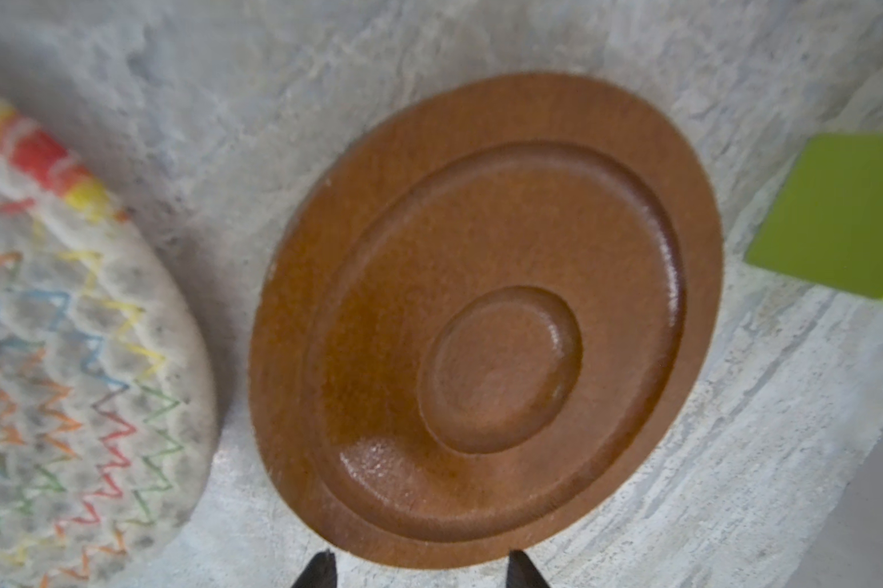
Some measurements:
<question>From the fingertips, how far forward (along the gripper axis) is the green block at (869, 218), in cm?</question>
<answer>2.5 centimetres</answer>
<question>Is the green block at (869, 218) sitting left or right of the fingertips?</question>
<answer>right</answer>
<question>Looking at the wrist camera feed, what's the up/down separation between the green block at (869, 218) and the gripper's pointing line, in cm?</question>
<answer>up by 7.4 centimetres</answer>
